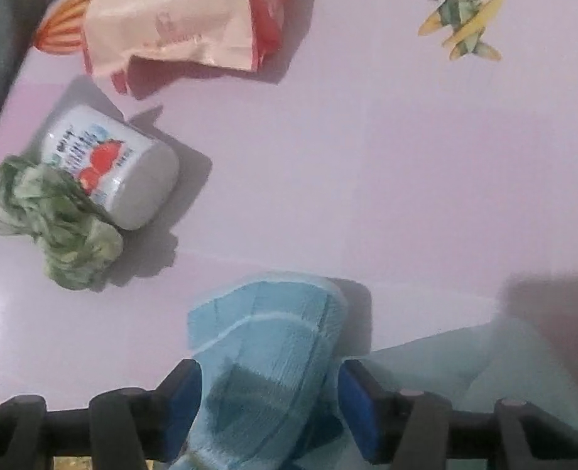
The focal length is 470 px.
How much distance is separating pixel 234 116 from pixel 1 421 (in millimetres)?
209

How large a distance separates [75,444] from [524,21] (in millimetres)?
283

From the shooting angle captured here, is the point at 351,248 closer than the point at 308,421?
No

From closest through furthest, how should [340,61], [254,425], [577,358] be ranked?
[254,425]
[577,358]
[340,61]

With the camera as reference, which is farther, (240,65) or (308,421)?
(240,65)

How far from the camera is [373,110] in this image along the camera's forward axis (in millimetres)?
233

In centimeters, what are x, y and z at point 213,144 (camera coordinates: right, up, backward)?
(-4.1, 5.0, -25.2)

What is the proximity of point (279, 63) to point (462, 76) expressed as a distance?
4.03 inches

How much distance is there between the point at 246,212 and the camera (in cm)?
23.7

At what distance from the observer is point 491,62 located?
0.733 feet

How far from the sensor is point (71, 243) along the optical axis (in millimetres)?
196

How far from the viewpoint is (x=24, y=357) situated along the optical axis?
24.2 centimetres

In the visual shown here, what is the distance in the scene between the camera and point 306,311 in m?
0.171

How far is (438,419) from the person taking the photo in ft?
0.275

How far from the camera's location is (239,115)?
0.830 ft

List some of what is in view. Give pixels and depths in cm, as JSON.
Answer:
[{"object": "towel", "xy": [267, 343], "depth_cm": 16.3}, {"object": "small white tub", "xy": [117, 167], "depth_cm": 20.7}]

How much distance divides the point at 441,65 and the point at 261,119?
102 millimetres

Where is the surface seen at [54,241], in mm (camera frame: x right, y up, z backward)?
(-105, -2, -192)
